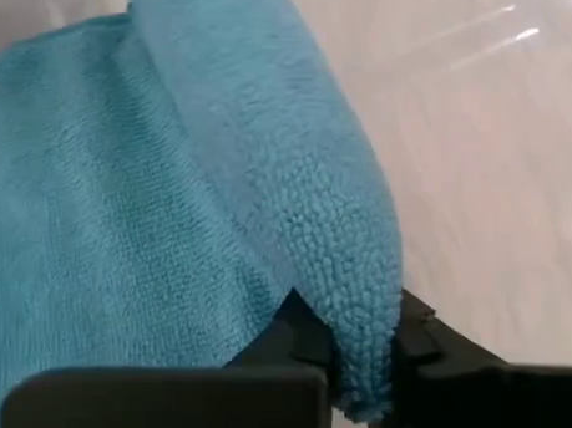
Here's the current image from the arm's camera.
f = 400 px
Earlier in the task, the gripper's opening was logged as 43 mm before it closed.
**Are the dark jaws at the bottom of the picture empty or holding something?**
Holding something

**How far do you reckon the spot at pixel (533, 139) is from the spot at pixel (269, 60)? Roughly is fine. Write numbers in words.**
Four inches

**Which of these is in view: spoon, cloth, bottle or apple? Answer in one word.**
Cloth

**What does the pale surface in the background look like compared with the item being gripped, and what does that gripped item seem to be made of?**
The gripped item seems to be made of soft, looped fabric like terry or microfibre, while the background is smooth and pale.

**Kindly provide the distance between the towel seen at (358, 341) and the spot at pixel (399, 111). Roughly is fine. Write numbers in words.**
Four inches

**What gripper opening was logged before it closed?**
43 mm

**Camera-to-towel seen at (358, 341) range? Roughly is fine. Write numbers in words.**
Three inches

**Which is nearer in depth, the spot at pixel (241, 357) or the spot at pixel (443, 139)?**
The spot at pixel (241, 357)

